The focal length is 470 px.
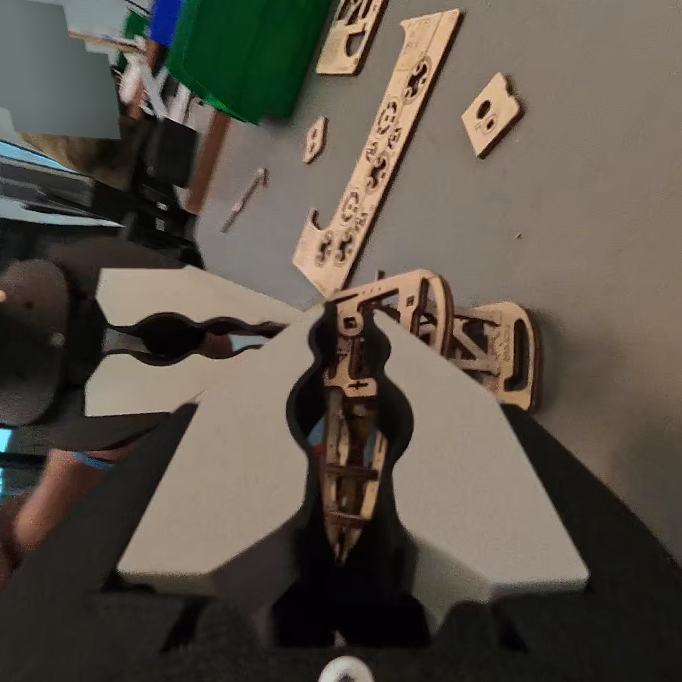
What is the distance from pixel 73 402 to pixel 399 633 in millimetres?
156

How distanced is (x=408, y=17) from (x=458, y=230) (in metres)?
0.173

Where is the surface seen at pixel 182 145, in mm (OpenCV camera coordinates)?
(-260, -322, 811)

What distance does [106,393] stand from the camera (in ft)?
0.635

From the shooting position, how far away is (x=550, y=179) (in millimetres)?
174

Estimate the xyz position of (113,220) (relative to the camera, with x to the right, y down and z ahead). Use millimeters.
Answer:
(-895, -470, 1935)

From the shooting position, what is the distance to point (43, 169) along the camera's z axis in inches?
68.09

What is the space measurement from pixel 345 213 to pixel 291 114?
21.3 centimetres

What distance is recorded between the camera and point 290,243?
390 mm

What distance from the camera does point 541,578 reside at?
0.202ft

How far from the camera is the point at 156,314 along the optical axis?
0.193 m

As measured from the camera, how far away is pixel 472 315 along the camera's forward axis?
0.157 metres

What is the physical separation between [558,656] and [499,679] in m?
0.010

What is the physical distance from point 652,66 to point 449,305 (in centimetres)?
9.9

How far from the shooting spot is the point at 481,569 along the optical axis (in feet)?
0.206

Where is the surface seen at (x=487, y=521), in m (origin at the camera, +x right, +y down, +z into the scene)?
(0.022, 0.028, 0.070)

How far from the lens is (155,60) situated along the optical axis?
1502 millimetres

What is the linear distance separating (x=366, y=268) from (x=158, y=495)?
21.4 cm
